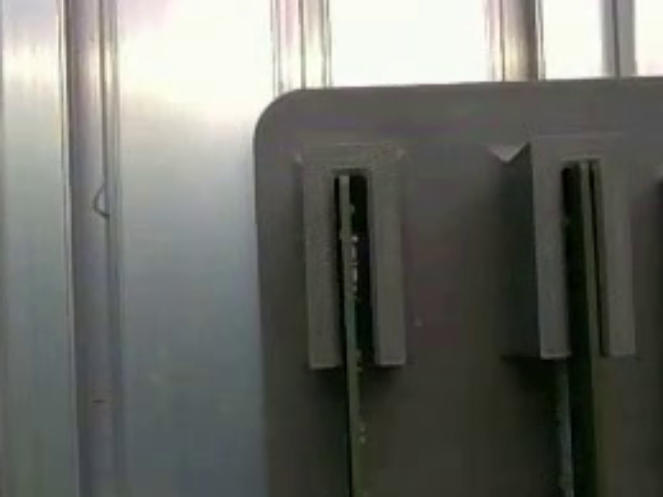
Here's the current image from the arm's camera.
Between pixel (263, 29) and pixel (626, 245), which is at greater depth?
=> Out of pixel (263, 29) and pixel (626, 245), the one further from the camera is pixel (263, 29).
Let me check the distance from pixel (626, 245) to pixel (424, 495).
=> The distance of pixel (626, 245) from pixel (424, 495) is about 56 millimetres.
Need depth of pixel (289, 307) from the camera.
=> The camera depth at pixel (289, 307) is 181 millimetres.
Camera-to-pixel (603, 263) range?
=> The range from the camera to pixel (603, 263) is 158 millimetres.
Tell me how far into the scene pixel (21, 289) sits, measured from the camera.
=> The photo places pixel (21, 289) at a depth of 188 millimetres.
